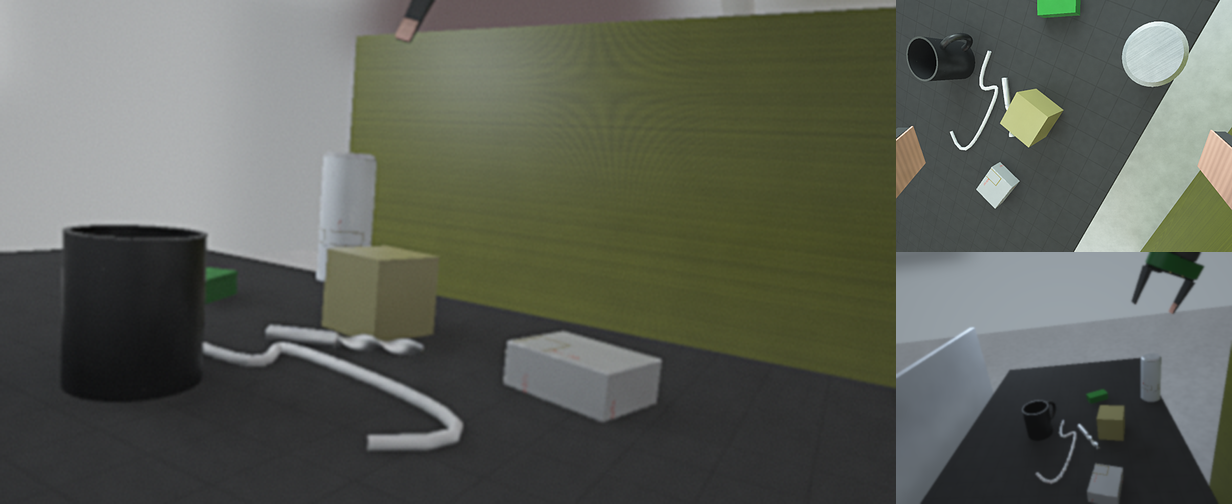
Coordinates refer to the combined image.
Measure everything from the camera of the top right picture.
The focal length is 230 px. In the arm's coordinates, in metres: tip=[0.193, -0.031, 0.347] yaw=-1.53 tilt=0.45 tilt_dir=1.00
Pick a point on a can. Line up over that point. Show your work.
Can: pixel (1155, 54)
Going straight down, the gripper lands at: (1133, 87)
Error right in the picture ~ 0.027 m
Error up in the picture ~ 0.039 m
Picture right, in the arm's axes = (cos(yaw), sin(yaw)) = (cos(-1.53), sin(-1.53)) = (0.041, -0.999)
Picture up, in the arm's axes = (-sin(yaw), cos(yaw)) = (0.999, 0.041)
Move = error right * picture right + error up * picture up = 0.027 * (0.041, -0.999) + 0.039 * (0.999, 0.041) = (0.040, -0.025) m
Goal = tip + move = (0.193, -0.031) + (0.040, -0.025) = (0.233, -0.056) m
Length of the move = sqrt(0.040**2 + (-0.025)**2) = 0.047 m
Lined up already (within 0.02 m)? 0.047 >= 0.02, so no
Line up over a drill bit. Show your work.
Drill bit: pixel (1007, 96)
Going straight down, the gripper lands at: (1133, 87)
Error right in the picture ~ -0.209 m
Error up in the picture ~ -0.023 m
Picture right, in the arm's axes = (cos(yaw), sin(yaw)) = (cos(-1.53), sin(-1.53)) = (0.041, -0.999)
Picture up, in the arm's axes = (-sin(yaw), cos(yaw)) = (0.999, 0.041)
Move = error right * picture right + error up * picture up = -0.209 * (0.041, -0.999) + (-0.023) * (0.999, 0.041) = (-0.032, 0.208) m
Goal = tip + move = (0.193, -0.031) + (-0.032, 0.208) = (0.161, 0.177) m
Length of the move = sqrt((-0.032)**2 + 0.208**2) = 0.210 m
Lined up already (within 0.02 m)? 0.210 >= 0.02, so no
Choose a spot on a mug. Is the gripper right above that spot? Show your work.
Mug: pixel (947, 56)
Going straight down, the gripper lands at: (1133, 87)
Error right in the picture ~ -0.282 m
Error up in the picture ~ 0.041 m
Picture right, in the arm's axes = (cos(yaw), sin(yaw)) = (cos(-1.53), sin(-1.53)) = (0.041, -0.999)
Picture up, in the arm's axes = (-sin(yaw), cos(yaw)) = (0.999, 0.041)
Move = error right * picture right + error up * picture up = -0.282 * (0.041, -0.999) + 0.041 * (0.999, 0.041) = (0.029, 0.283) m
Goal = tip + move = (0.193, -0.031) + (0.029, 0.283) = (0.222, 0.252) m
Length of the move = sqrt(0.029**2 + 0.283**2) = 0.284 m
Lined up (within 0.02 m)? 0.284 >= 0.02, so no
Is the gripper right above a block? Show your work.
Block: pixel (1031, 116)
Going straight down, the gripper lands at: (1133, 87)
Error right in the picture ~ -0.135 m
Error up in the picture ~ -0.043 m
Picture right, in the arm's axes = (cos(yaw), sin(yaw)) = (cos(-1.53), sin(-1.53)) = (0.041, -0.999)
Picture up, in the arm's axes = (-sin(yaw), cos(yaw)) = (0.999, 0.041)
Move = error right * picture right + error up * picture up = -0.135 * (0.041, -0.999) + (-0.043) * (0.999, 0.041) = (-0.048, 0.133) m
Goal = tip + move = (0.193, -0.031) + (-0.048, 0.133) = (0.145, 0.102) m
Length of the move = sqrt((-0.048)**2 + 0.133**2) = 0.141 m
Lined up (within 0.02 m)? 0.141 >= 0.02, so no
